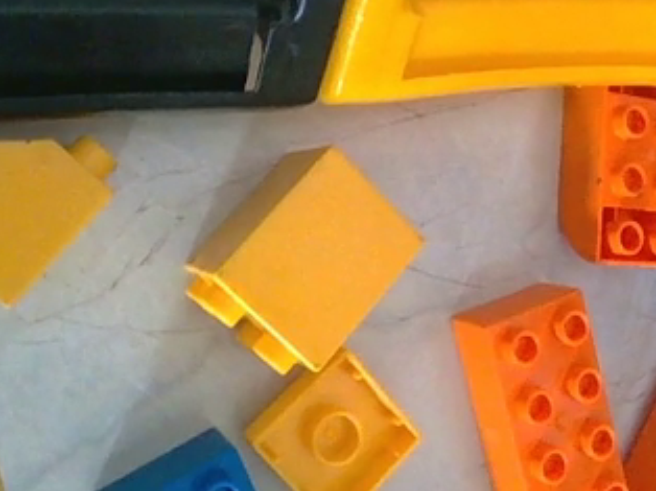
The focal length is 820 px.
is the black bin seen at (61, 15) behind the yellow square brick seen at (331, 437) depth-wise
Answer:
Nope
